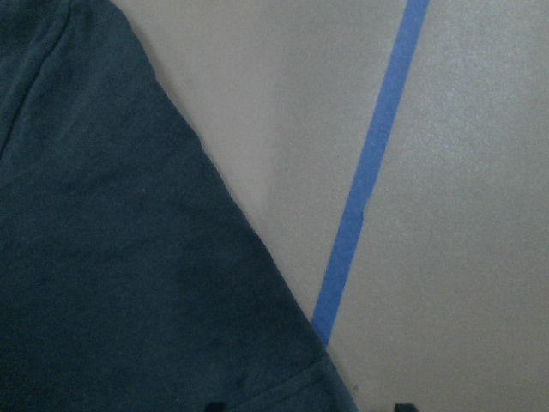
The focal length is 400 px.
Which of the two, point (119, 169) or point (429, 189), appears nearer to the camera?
point (429, 189)

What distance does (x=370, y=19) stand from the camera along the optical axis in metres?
0.195

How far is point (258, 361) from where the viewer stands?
6.84 inches

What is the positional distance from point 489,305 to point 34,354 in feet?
0.676

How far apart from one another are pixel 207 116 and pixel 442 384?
0.530 ft

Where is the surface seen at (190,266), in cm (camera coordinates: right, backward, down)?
(-4.0, -18.6, 2.9)

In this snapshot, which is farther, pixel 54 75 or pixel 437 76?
pixel 54 75

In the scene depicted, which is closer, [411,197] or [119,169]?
[411,197]

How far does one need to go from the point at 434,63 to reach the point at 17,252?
0.223 metres

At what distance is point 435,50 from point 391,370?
14.7 centimetres

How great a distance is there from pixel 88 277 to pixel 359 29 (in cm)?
17.9

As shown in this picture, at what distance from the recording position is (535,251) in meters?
0.166

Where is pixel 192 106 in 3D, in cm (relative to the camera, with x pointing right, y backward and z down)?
(-4.2, -20.3, -5.0)

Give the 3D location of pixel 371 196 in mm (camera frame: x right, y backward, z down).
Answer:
(43, -181, -4)

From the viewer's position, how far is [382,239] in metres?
0.177

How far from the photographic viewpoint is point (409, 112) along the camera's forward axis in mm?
185

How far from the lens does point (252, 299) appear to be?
0.588ft

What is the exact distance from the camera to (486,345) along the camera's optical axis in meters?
0.163

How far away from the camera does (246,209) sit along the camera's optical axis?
0.622 feet

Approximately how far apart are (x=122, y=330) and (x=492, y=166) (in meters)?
0.184

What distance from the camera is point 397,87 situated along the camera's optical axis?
18.7 centimetres
